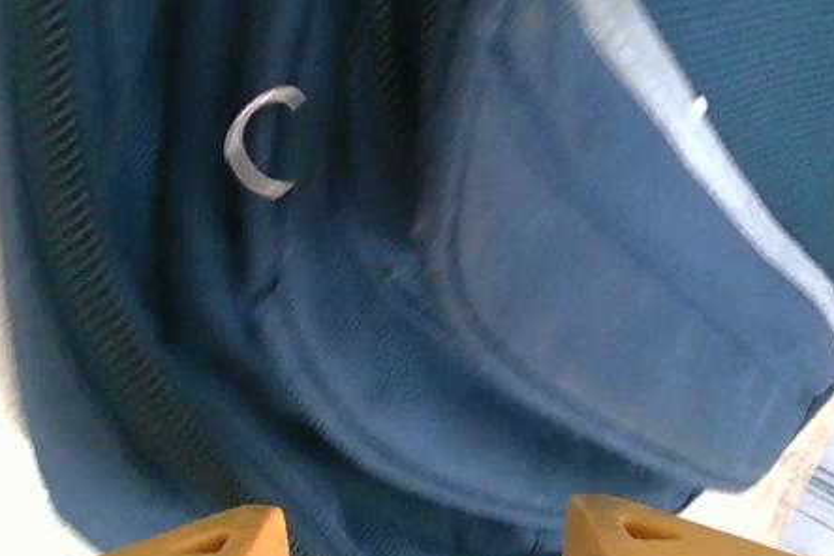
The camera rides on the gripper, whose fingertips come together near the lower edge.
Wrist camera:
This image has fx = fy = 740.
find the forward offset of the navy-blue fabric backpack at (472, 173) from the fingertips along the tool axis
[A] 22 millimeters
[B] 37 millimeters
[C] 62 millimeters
A
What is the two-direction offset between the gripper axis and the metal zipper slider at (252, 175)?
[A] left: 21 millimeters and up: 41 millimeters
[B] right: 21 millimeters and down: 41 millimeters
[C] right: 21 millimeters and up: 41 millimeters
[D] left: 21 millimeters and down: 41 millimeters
A
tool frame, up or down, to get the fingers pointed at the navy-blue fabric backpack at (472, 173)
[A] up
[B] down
A
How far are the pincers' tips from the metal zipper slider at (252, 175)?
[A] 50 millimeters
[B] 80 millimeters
A
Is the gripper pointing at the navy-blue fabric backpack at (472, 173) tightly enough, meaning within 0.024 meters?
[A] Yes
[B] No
B
